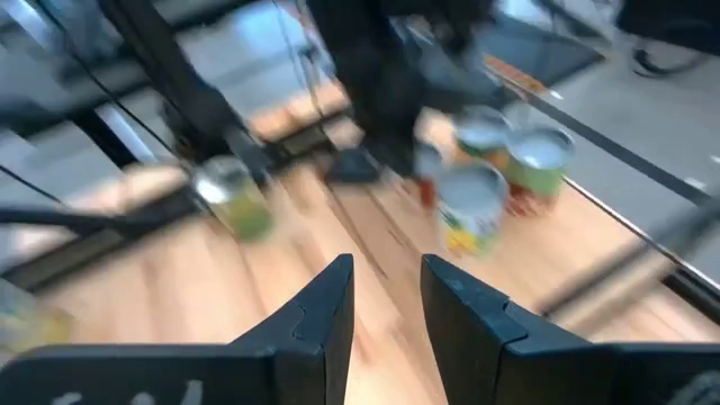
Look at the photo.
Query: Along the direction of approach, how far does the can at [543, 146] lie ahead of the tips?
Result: I'd say 0.271 metres.
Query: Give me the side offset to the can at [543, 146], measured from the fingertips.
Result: It comes to 0.179 metres to the right.
